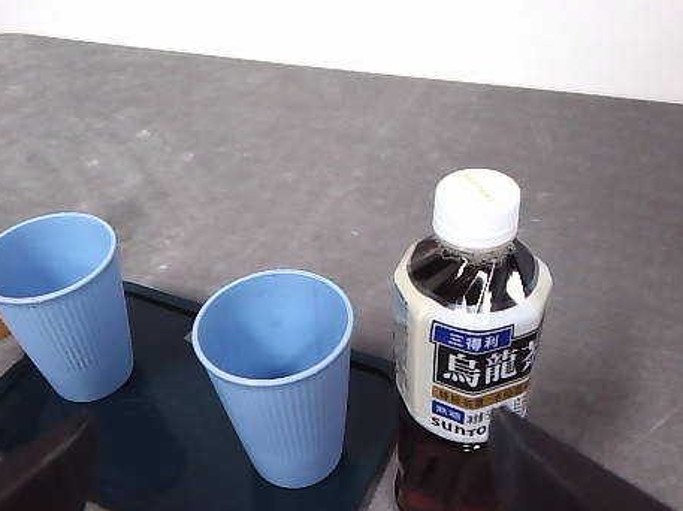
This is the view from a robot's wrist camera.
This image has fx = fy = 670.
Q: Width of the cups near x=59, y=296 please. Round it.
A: 8cm or so.
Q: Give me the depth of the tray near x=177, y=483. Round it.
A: Somewhere near 40cm.
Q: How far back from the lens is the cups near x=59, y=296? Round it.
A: Estimated at 38cm.
